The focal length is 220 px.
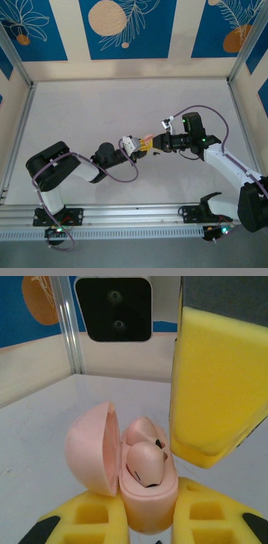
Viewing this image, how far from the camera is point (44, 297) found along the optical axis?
0.656 meters

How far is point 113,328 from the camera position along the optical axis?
0.136m

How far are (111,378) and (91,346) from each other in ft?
0.509

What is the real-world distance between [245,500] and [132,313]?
0.240 meters

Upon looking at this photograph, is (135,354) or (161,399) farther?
(135,354)

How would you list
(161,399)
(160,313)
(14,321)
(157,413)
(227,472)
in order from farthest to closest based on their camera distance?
(14,321), (161,399), (157,413), (227,472), (160,313)

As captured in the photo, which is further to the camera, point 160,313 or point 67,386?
point 67,386

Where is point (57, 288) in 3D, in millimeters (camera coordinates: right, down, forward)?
(-233, -370, 676)

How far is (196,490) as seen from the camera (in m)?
0.075

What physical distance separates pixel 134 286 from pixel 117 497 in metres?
0.104

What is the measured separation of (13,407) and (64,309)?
354 millimetres

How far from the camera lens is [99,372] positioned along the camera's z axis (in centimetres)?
77.1

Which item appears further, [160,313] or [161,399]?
[161,399]

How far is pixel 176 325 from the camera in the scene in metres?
0.585

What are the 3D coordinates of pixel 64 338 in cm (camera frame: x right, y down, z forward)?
(-22.8, -23.7, 73.5)

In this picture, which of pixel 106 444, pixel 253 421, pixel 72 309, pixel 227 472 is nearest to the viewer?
pixel 253 421

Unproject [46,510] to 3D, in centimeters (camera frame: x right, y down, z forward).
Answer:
(-10.3, 12.0, 26.6)

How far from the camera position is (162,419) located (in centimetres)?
43.1

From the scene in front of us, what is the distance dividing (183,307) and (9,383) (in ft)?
2.079

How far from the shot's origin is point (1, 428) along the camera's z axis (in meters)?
0.459

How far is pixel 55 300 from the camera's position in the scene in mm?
688

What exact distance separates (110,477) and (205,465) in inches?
1.22

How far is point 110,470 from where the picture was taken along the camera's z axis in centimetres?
7.3
